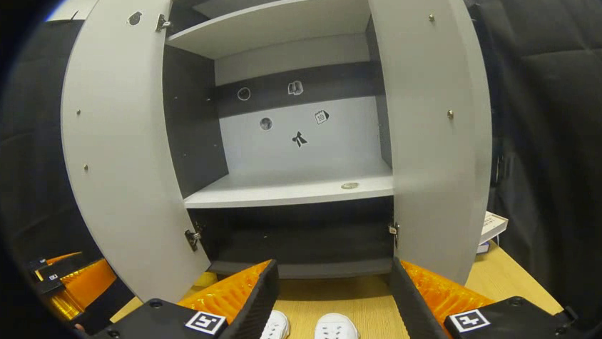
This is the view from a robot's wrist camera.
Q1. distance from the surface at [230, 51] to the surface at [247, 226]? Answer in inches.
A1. Close to 25.3in.

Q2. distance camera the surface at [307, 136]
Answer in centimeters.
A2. The depth is 67.7cm.

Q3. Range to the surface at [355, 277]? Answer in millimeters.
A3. 538mm from the camera.

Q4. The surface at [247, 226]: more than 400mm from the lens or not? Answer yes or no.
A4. Yes

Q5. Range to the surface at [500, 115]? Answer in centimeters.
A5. 69.2cm from the camera.

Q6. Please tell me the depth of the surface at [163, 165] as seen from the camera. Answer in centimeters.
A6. The depth is 43.8cm.

